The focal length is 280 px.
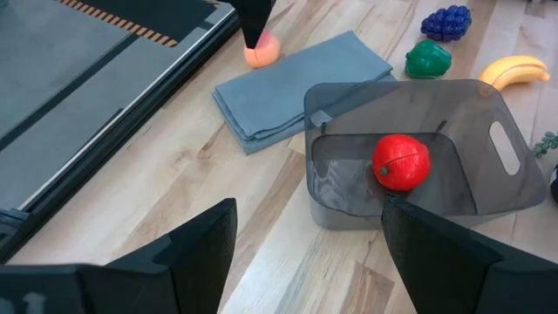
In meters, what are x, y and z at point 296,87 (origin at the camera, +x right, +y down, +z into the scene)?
(0.020, -0.099, 0.389)

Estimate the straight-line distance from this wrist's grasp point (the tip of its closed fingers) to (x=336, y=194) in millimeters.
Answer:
217

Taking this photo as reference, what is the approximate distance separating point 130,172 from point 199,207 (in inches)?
4.07

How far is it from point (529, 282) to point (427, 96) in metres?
0.299

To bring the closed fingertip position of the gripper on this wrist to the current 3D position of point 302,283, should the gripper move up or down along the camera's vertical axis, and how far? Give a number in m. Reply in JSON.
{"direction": "down", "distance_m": 0.101}

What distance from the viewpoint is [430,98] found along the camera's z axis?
31.0cm

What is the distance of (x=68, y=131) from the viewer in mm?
1506

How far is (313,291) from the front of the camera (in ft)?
0.885

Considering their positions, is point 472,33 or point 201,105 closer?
point 201,105

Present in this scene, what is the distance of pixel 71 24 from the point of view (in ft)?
6.531

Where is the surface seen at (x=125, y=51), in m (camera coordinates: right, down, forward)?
(-1.016, -0.702, 1.817)

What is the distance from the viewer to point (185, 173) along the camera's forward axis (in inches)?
13.45

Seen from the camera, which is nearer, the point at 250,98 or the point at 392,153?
the point at 392,153

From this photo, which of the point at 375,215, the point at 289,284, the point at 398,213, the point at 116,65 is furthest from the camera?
the point at 116,65

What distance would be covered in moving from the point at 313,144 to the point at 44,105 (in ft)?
6.242

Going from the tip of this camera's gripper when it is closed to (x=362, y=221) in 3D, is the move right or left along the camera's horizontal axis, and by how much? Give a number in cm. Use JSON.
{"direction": "right", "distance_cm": 6.5}

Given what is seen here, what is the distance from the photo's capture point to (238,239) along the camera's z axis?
0.298 m

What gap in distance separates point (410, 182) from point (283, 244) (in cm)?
14.2

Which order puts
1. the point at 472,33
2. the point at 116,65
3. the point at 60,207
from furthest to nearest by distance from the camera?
the point at 116,65
the point at 472,33
the point at 60,207

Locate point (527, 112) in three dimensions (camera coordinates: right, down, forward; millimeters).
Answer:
(319, -61, 363)

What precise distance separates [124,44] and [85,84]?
377 mm

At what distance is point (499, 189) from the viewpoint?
27.3 centimetres

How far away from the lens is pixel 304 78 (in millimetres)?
395

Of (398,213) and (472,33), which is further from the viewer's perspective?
(472,33)

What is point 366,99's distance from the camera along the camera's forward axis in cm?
31.5

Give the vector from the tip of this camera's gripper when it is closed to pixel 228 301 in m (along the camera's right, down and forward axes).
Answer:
(-0.061, 0.116, 0.159)

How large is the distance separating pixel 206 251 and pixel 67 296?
4.0 cm
